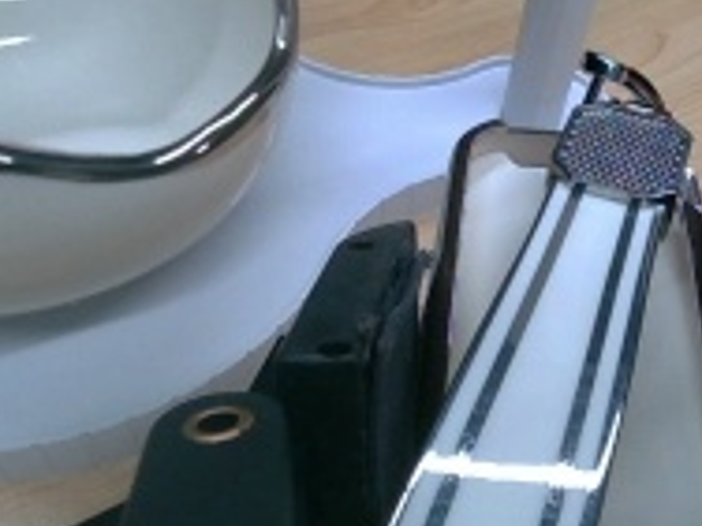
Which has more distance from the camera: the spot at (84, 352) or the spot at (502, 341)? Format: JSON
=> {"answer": "spot at (84, 352)"}
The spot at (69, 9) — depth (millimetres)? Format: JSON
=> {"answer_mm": 234}
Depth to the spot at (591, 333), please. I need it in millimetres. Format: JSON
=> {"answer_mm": 80}
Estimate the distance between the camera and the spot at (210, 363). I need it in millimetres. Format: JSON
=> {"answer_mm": 207}
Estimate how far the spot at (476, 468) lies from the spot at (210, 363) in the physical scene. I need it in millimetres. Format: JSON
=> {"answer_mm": 144}
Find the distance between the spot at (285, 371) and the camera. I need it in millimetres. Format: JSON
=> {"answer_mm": 75}
